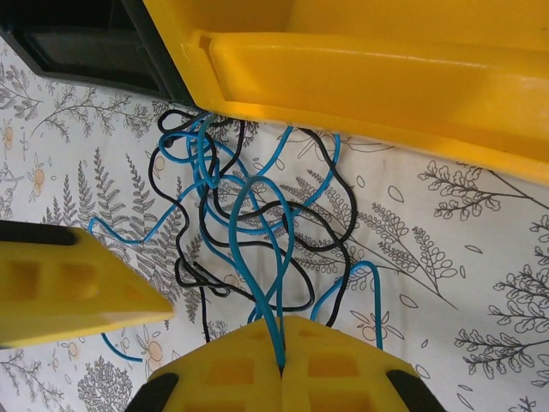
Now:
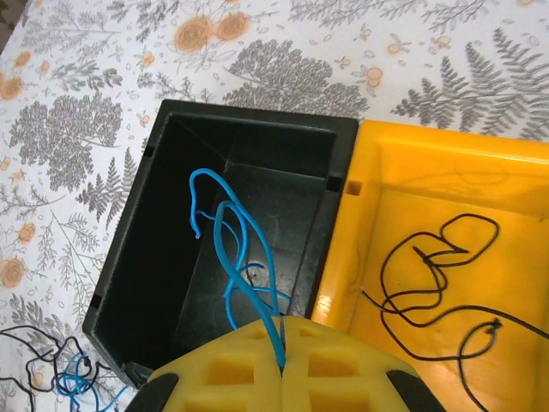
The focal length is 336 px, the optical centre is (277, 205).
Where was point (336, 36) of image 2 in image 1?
out of view
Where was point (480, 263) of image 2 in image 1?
out of view
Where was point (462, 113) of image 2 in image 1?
out of view
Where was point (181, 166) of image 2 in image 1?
out of view
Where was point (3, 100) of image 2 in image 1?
out of view
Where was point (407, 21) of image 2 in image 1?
out of view
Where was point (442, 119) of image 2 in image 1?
out of view
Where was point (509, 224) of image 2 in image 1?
out of view
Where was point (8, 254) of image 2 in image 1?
out of view
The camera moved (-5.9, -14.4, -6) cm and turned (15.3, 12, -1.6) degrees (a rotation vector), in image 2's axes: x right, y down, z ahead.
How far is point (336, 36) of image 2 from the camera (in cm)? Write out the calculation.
Same point in image 1: out of view, so can't triangulate
Depth by eye ~ 26.8 cm
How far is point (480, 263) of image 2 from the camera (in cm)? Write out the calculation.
Same point in image 1: out of view, so can't triangulate
Depth by eye ~ 19.6 cm
